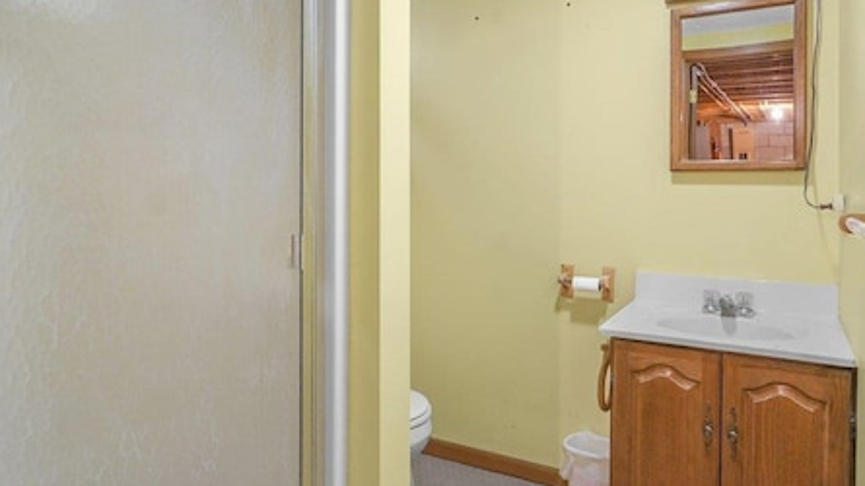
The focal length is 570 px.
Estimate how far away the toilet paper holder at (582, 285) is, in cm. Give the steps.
Opposite edges: (556, 280), (615, 285)
Actual size ≈ 24.8 cm
Size in the image = √((615 − 556)² + (285 − 280)²) = 59 px
Depth = focal length × actual size / size in the image = 570 × 24.8 / 59 = 239.6 cm
